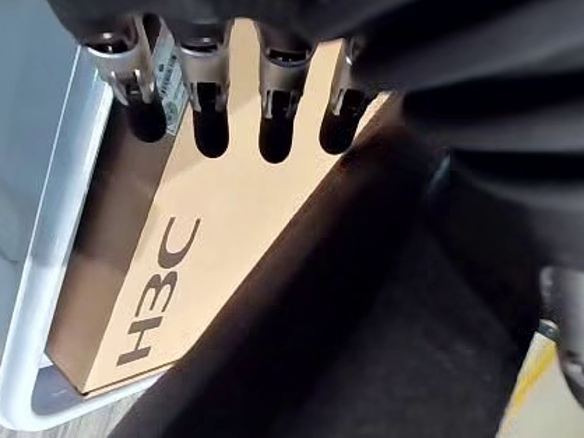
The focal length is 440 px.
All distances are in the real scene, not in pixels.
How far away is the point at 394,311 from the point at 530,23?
0.198ft

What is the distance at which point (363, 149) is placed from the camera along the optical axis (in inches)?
5.14

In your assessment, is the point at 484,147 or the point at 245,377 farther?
the point at 245,377

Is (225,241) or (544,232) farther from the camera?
(225,241)

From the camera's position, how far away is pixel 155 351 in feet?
1.347

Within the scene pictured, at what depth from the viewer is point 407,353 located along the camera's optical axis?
8.9 cm

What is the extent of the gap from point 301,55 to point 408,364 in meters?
0.083

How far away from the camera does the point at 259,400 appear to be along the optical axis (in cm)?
8.6

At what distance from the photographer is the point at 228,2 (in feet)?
0.234

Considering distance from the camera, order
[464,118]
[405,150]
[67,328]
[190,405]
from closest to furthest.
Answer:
[464,118] < [190,405] < [405,150] < [67,328]

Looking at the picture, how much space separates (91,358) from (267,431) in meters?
0.326

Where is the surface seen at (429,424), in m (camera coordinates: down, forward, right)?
(0.038, 0.079, 0.025)

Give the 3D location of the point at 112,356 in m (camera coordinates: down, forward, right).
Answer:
(0.120, 0.365, -0.158)

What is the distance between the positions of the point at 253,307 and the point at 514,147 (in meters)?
0.064

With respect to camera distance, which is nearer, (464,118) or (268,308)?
(464,118)

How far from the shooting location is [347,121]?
0.140 metres

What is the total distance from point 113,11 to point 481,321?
0.095 m

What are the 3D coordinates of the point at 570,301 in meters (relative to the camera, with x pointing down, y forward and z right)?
(0.015, 0.082, 0.050)

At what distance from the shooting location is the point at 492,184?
2.87 inches

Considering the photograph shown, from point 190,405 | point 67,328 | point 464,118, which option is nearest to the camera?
point 464,118

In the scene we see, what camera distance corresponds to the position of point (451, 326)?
9.5 cm

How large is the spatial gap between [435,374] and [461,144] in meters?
0.044

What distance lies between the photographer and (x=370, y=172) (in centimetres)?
12.3
